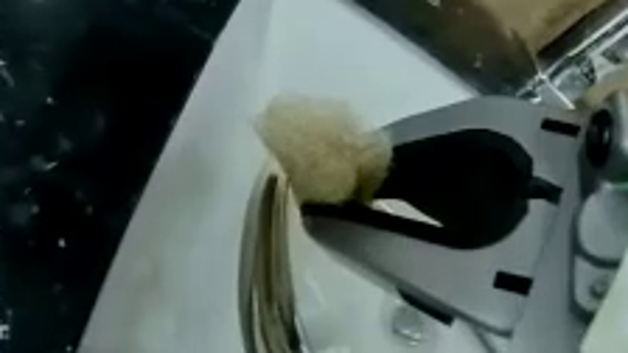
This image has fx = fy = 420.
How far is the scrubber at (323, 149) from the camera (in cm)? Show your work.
Physical span ≈ 4.0 cm
Edges: (323, 99), (323, 203)
Span in the image = 203 − 99 = 104 px
Depth = focal length × physical span ÷ span in the image = 420 × 4.0 ÷ 104 = 16.2 cm
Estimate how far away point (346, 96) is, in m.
0.262
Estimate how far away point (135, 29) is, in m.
0.102
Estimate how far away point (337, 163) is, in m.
0.155
